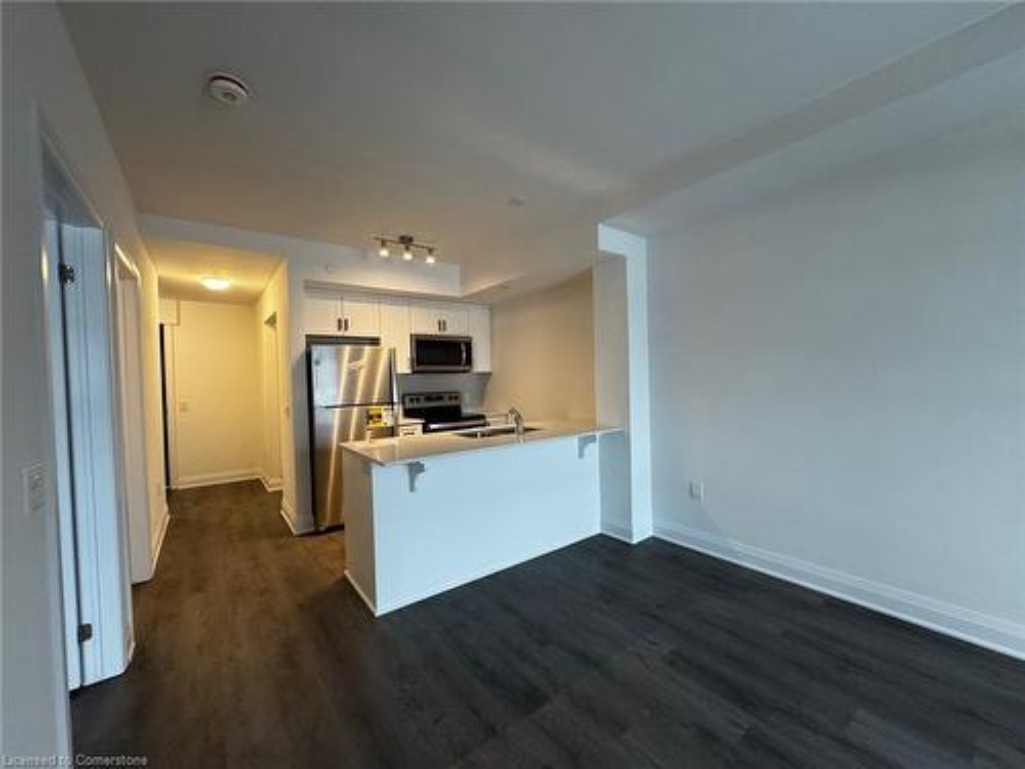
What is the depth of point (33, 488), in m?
1.128
